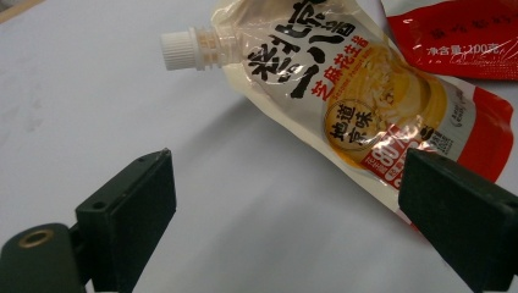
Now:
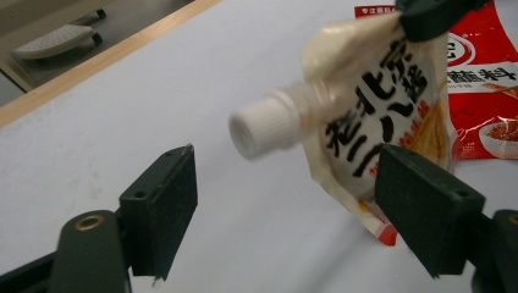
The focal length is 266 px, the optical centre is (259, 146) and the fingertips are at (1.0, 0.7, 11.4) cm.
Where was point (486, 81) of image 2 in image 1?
out of view
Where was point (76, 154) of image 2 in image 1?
[18, 82]
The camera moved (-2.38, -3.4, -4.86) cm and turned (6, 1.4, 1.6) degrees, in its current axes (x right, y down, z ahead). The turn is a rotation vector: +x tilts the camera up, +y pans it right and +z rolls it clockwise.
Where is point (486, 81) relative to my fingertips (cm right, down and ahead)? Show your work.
Match in image 1: out of view, so can't triangulate
Depth ≈ 24.7 cm
Right of the camera ≈ 21.4 cm
Down from the camera ≈ -6.1 cm
From the fingertips = (right, down, depth) - fingertips = (21.4, -6.1, 24.7) - (1.0, 0.7, 11.4) = (20.4, -6.8, 13.3) cm
If I closed now, would that point be between the fingertips? no
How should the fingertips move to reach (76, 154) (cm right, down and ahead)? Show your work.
Match in image 1: (18, 82)
Lens distortion: small
Without the rotation = (18, 82) rotated by (-6, -1.4, -1.6) degrees = (9, 117)
Parallax in x = 9 - 76 = -67 px
Pixels from centre = 9 - 259 = -250 px
Depth = (focal length × move right - pixels from centre × move ahead) / parallax = (266 × (-2.38) - (-250) × (-4.86)) / (-67) = (-633.08 - 1215) / (-67) = -1848.08 / (-67) = 27.6 cm
Right of the camera ≈ -19.2 cm
Down from the camera ≈ 0.8 cm
From the fingertips = (right, down, depth) - fingertips = (-19.2, 0.8, 27.6) - (1.0, 0.7, 11.4) = (-20.2, 0.1, 16.2) cm
If I closed now, would that point be between the fingertips? no
